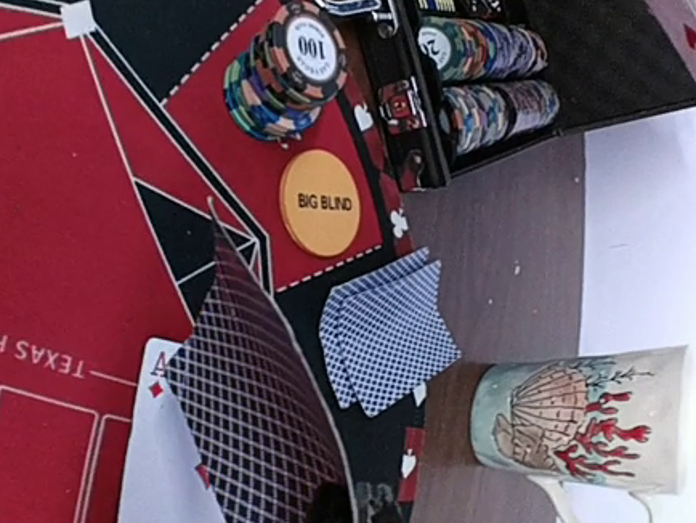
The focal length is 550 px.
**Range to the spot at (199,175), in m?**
0.199

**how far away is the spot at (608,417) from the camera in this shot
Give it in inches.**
10.9

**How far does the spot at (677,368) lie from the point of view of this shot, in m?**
0.266

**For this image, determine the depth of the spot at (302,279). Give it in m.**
0.236

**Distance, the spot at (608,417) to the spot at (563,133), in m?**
0.250

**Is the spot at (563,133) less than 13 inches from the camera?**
Nope

